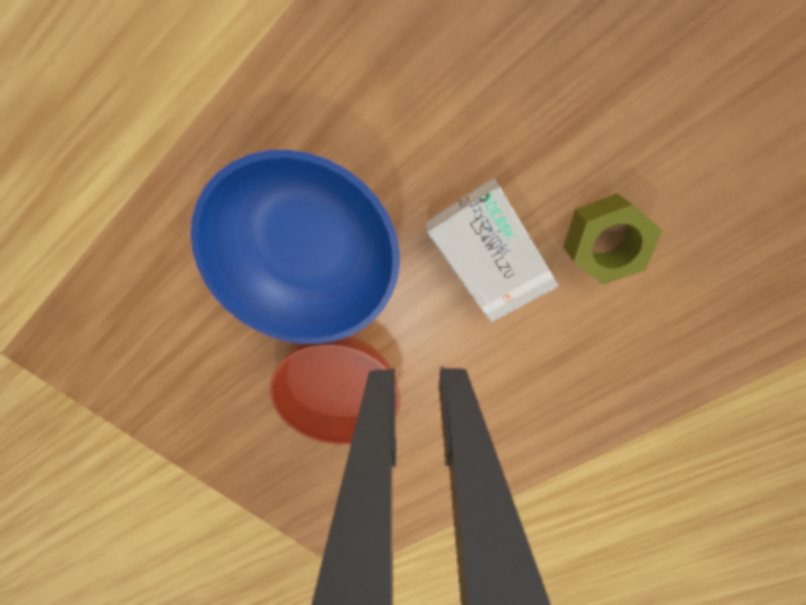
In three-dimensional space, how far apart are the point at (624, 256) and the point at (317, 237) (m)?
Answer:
0.139
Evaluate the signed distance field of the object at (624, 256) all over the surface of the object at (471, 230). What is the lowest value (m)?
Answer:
0.011
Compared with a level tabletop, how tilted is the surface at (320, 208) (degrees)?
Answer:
0
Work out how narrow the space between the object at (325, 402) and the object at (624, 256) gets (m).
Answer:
0.102
